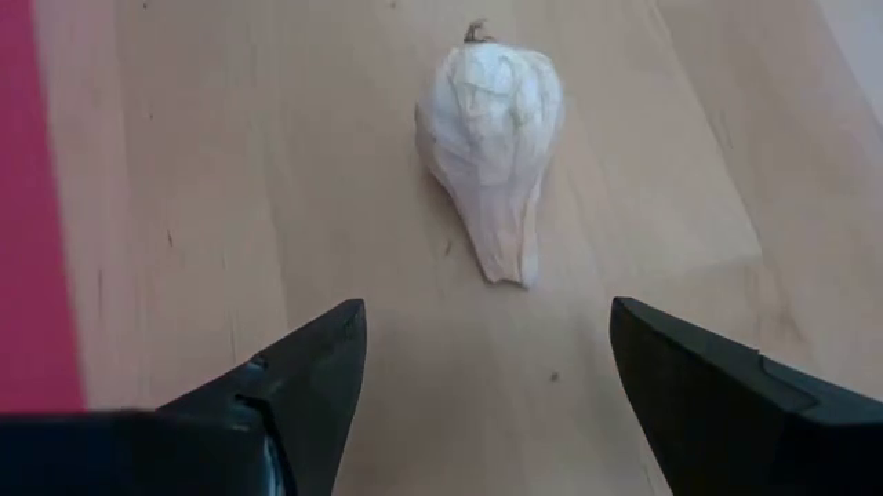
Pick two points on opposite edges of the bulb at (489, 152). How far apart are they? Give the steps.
True size ~ 3.5 cm
Edges: (417, 141), (548, 162)
Size in the image = sqrt((548 - 417)**2 + (162 - 141)**2) = 133 px
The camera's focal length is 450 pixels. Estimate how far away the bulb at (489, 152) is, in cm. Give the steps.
Distance from the camera = focal length * true size / size in the image = 450 * 3.5 / 133 = 11.8 cm
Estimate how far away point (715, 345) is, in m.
0.078
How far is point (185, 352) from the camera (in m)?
0.135
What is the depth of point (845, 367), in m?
0.121
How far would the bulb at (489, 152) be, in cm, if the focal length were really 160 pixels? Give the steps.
Distance from the camera = focal length * true size / size in the image = 160 * 3.5 / 133 = 4.2 cm
